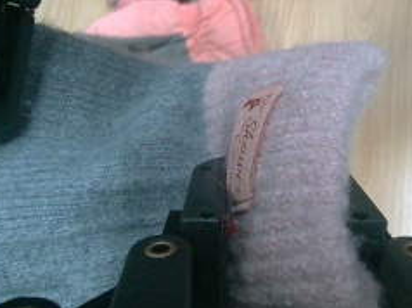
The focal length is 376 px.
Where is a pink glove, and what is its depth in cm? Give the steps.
Location: (189, 11)
Endpoints: (103, 16), (255, 16)
Size in the image = 255 - 103 = 152 px
Physical size: about 14.7 cm
Distance = focal length * physical size / size in the image = 376 * 14.7 / 152 = 36.4 cm
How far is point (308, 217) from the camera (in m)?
0.085
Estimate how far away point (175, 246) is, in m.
0.075
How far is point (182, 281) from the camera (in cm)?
6.5
